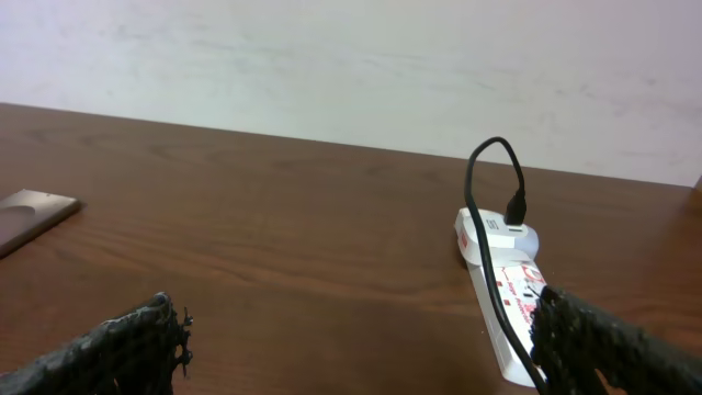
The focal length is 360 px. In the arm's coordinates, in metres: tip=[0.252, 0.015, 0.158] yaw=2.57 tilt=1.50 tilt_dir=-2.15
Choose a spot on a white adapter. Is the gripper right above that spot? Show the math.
White adapter: pixel (512, 240)
Going straight down, the gripper lands: below the image
Gap right in the image ≈ 0.162 m
Gap up in the image ≈ 0.203 m
Image right, in the arm's axes = (cos(yaw), sin(yaw)) = (cos(2.57), sin(2.57)) = (-0.841, 0.541)
Image up, in the arm's axes = (-sin(yaw), cos(yaw)) = (-0.541, -0.841)
Move = gap right × image right + gap up × image up = 0.162 × (-0.841, 0.541) + 0.203 × (-0.541, -0.841) = (-0.246, -0.083) m
New position = tip + move = (0.252, 0.015) + (-0.246, -0.083) = (0.006, -0.068) m
Length of the move = √((-0.246)² + (-0.083)²) = 0.260 m
Lined up (within 0.02 m)? 0.260 ≥ 0.02, so no
